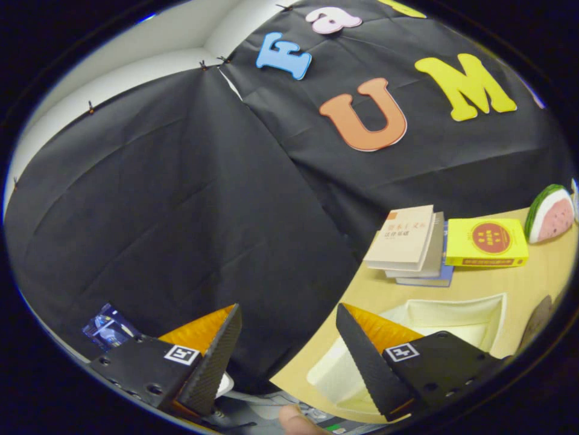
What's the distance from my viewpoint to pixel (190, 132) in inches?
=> Looking through the camera, pixel (190, 132) is about 27.0 in away.
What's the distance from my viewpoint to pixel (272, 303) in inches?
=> Looking through the camera, pixel (272, 303) is about 33.2 in away.
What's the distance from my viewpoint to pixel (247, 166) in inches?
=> Looking through the camera, pixel (247, 166) is about 32.0 in away.
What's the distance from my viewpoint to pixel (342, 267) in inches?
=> Looking through the camera, pixel (342, 267) is about 40.1 in away.
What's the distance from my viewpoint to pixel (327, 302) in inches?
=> Looking through the camera, pixel (327, 302) is about 38.4 in away.
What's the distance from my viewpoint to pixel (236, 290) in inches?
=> Looking through the camera, pixel (236, 290) is about 30.5 in away.
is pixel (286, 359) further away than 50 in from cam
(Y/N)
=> N
